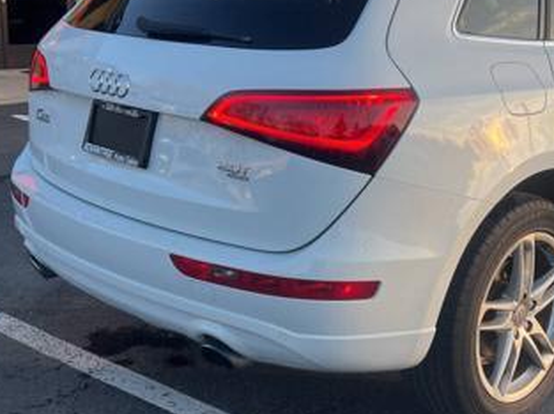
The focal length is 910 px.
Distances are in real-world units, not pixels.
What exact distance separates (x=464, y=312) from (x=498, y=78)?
76 cm

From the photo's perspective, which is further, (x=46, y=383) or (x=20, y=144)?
(x=20, y=144)

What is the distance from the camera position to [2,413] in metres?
3.42

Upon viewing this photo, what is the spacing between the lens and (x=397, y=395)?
11.6 ft

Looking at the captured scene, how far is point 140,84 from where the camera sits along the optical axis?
2896 millimetres

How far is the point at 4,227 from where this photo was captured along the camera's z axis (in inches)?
219

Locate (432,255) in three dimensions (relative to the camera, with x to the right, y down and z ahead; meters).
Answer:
(0.46, 0.15, 2.69)

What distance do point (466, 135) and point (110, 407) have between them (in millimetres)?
1683

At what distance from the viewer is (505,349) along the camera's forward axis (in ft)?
10.3

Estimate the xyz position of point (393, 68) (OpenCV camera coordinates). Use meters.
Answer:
(0.34, -0.40, 2.61)

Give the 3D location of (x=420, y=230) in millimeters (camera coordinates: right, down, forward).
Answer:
(422, 71, 2655)

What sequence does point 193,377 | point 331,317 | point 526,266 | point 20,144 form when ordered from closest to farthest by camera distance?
point 331,317 < point 526,266 < point 193,377 < point 20,144

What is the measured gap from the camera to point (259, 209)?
2.65 m

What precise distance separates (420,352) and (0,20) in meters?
10.7

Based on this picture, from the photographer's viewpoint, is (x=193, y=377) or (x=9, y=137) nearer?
(x=193, y=377)

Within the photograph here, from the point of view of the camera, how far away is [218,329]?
2.76m

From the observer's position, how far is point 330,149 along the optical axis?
2.54 meters

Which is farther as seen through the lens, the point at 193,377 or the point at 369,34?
the point at 193,377

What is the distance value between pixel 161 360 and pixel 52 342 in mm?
504

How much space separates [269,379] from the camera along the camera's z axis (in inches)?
144

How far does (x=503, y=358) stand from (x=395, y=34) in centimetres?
123

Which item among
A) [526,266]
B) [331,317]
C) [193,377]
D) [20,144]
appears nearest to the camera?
[331,317]

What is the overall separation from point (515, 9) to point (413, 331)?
118 centimetres
